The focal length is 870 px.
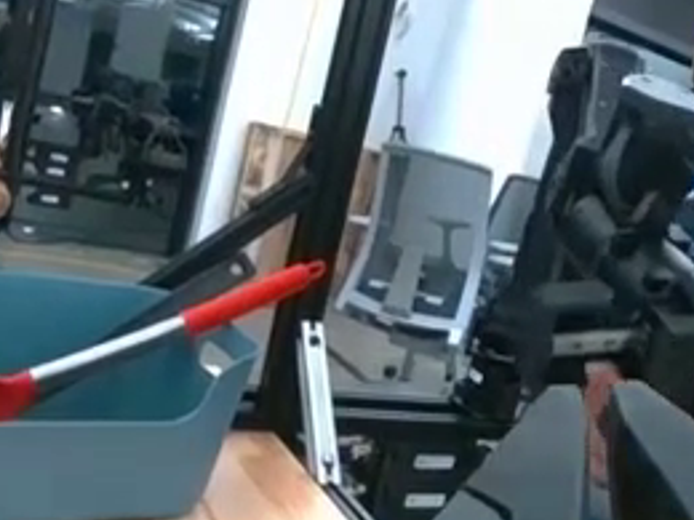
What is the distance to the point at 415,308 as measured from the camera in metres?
3.256

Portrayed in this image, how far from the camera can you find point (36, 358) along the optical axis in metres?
0.693

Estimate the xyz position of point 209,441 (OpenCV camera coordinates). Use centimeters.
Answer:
(-8.7, 12.0, 59.7)

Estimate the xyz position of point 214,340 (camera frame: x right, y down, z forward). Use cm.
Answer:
(-9.4, 6.0, 67.9)

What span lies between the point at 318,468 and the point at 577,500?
2.215 ft

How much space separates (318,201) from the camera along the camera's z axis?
0.779 m

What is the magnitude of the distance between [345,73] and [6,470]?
407mm

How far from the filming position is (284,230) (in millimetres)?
820

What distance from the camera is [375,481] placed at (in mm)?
870

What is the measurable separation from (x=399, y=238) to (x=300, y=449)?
2602 millimetres

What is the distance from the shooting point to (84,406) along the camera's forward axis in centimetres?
66.7

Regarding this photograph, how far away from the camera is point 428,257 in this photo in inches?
129.96

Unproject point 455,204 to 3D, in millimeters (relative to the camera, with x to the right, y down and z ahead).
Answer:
(420, -213, 3301)

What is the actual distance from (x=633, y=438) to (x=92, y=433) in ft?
1.664

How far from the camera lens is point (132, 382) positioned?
0.681m

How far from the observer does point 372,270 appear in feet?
11.064

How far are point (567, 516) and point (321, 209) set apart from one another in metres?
0.715
